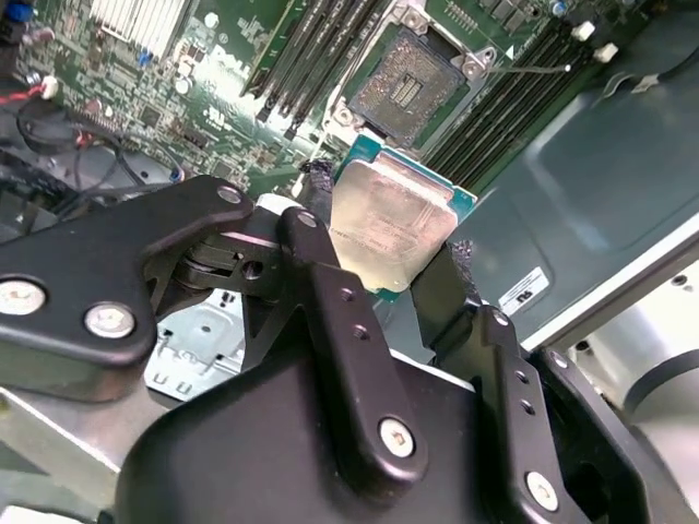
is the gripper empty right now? No, it's holding a square chip with a metallic top and a green edge.
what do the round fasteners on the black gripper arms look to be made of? Silver-colored metal
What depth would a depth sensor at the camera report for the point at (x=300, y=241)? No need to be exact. Approx. 100 mm
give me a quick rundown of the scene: A black two-finger gripper is holding a processor-like chip with a shiny metal top close to an open socket on a green circuit board. Long dark memory-style slots sit on both sides of the socket, with cables over at the left. A gray metal panel with a small white label is on the right.
